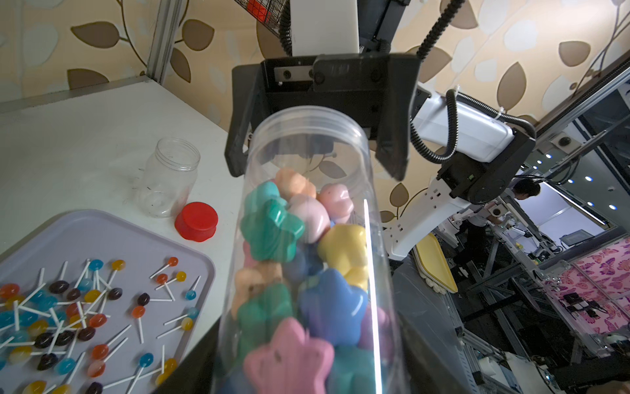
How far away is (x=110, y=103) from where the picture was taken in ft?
1.626

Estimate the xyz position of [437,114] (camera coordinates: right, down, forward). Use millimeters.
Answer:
(167, -105, 298)

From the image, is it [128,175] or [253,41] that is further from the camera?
[253,41]

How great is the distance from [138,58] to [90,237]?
0.530 meters

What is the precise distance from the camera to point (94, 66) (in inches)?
19.73

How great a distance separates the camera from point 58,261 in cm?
28.5

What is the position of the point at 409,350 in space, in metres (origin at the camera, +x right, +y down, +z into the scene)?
(0.031, 0.046, 0.070)

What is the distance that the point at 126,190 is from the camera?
1.301ft

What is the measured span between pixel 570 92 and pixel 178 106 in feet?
3.620

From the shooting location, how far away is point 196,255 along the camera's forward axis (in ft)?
1.293

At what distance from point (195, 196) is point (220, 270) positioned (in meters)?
0.166

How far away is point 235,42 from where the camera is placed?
0.633 meters

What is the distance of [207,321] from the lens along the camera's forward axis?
0.343 m

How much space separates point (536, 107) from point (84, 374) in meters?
1.067

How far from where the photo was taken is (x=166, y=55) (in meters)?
0.654

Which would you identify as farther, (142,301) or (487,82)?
(487,82)

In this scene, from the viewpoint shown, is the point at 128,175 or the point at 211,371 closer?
the point at 211,371

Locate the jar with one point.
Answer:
[306,144]
